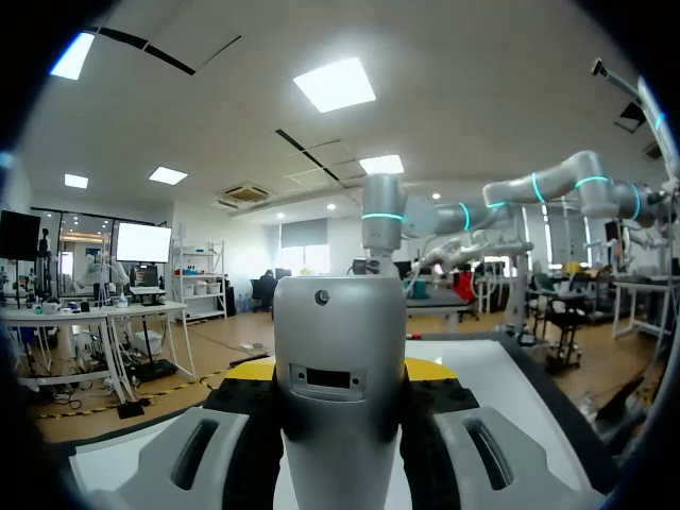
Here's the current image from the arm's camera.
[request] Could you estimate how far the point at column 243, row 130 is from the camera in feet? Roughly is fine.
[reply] 7
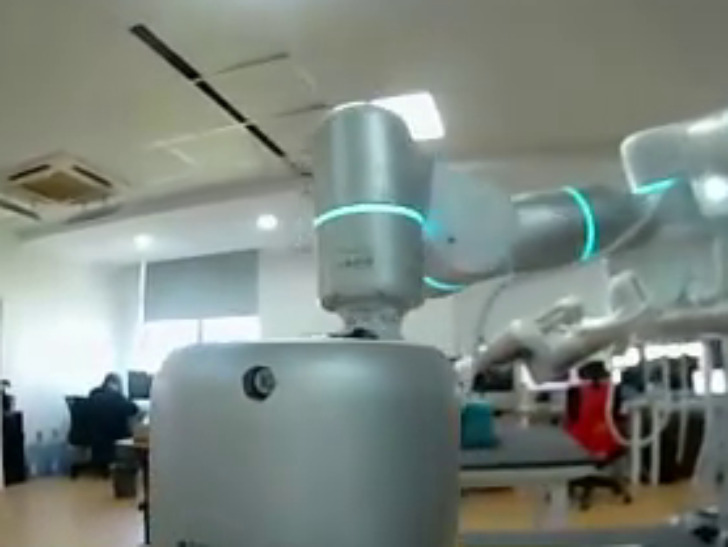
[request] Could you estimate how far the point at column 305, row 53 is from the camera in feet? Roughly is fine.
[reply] 9
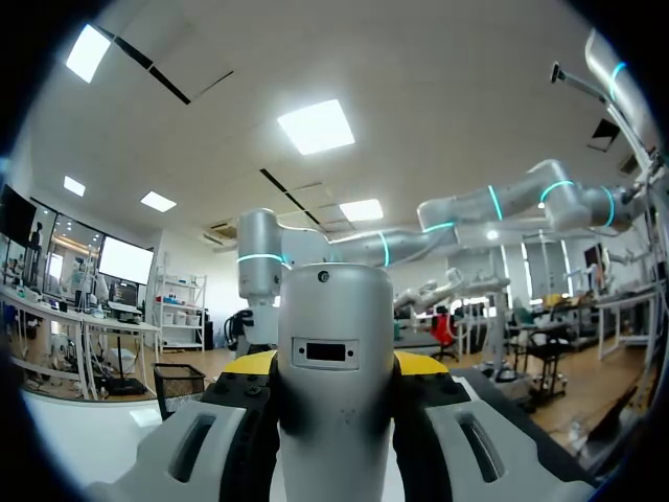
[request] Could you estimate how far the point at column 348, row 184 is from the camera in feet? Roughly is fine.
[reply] 9
